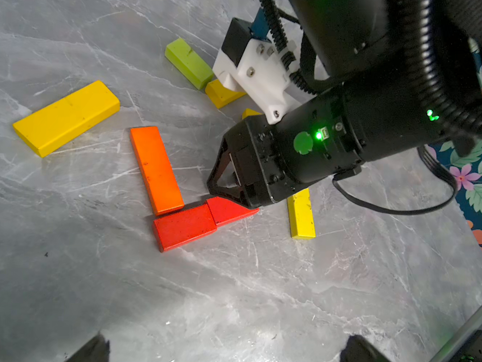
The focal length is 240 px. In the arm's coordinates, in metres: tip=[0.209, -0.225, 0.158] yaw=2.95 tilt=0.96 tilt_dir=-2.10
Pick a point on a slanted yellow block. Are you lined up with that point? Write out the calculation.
Slanted yellow block: at (302, 229)
Going straight down, the gripper lands at: (162, 335)
Offset right in the image ≈ 0.159 m
Offset up in the image ≈ 0.109 m
Image right, in the arm's axes = (cos(yaw), sin(yaw)) = (cos(2.95), sin(2.95)) = (-0.982, 0.190)
Image up, in the arm's axes = (-sin(yaw), cos(yaw)) = (-0.190, -0.982)
Move = offset right × image right + offset up × image up = 0.159 × (-0.982, 0.190) + 0.109 × (-0.190, -0.982) = (-0.177, -0.077) m
Target = tip + move = (0.209, -0.225) + (-0.177, -0.077) = (0.032, -0.302) m
Distance to move = √((-0.177)² + (-0.077)²) = 0.193 m
Lined up (within 0.02 m)? 0.193 ≥ 0.02, so no
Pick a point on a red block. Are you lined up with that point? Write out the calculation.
Red block: at (179, 228)
Going straight down, the gripper lands at: (162, 335)
Offset right in the image ≈ 0.003 m
Offset up in the image ≈ 0.089 m
Image right, in the arm's axes = (cos(yaw), sin(yaw)) = (cos(2.95), sin(2.95)) = (-0.982, 0.190)
Image up, in the arm's axes = (-sin(yaw), cos(yaw)) = (-0.190, -0.982)
Move = offset right × image right + offset up × image up = 0.003 × (-0.982, 0.190) + 0.089 × (-0.190, -0.982) = (-0.020, -0.087) m
Target = tip + move = (0.209, -0.225) + (-0.020, -0.087) = (0.189, -0.312) m
Distance to move = √((-0.020)² + (-0.087)²) = 0.089 m
Lined up (within 0.02 m)? 0.089 ≥ 0.02, so no
